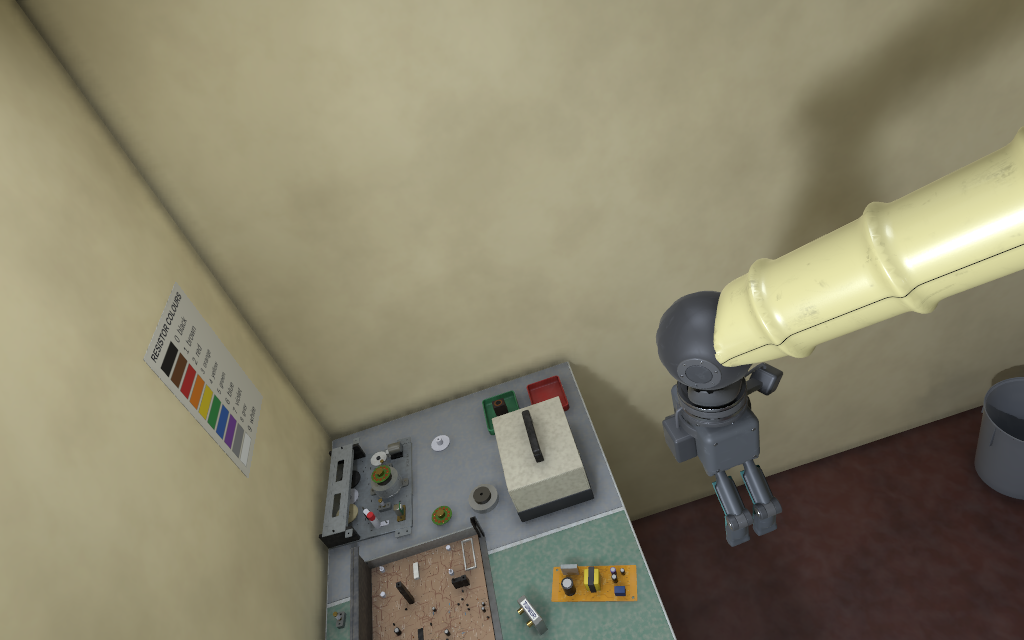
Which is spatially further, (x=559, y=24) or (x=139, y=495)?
(x=559, y=24)

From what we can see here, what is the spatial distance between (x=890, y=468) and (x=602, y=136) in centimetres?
146.7

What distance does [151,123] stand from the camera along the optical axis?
107.2 centimetres

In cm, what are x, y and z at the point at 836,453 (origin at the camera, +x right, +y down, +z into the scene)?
(103.2, 42.4, 205.7)

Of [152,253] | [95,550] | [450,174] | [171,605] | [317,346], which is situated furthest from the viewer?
[317,346]

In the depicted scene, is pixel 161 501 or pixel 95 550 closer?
pixel 95 550

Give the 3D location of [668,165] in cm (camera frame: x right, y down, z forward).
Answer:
(31.6, -31.2, 130.5)

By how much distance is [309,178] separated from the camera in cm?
118.1

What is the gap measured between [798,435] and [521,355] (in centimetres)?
97.7

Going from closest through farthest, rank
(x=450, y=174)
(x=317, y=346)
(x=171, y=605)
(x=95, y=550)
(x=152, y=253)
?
(x=95, y=550) < (x=171, y=605) < (x=152, y=253) < (x=450, y=174) < (x=317, y=346)

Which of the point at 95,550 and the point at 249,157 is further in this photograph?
the point at 249,157

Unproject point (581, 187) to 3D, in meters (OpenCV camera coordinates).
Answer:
(0.139, -0.266, 1.299)

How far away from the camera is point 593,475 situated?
4.293 ft

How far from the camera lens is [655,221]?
4.536 ft

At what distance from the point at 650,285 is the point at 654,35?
21.70 inches

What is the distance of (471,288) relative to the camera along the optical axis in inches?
55.06

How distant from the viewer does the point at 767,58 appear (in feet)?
3.959

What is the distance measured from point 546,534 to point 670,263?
2.135ft

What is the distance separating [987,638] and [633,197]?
4.617ft

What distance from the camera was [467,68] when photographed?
1.115m

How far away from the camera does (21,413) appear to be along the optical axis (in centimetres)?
70.2

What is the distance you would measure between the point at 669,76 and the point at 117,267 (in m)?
0.979

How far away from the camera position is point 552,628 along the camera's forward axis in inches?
43.49
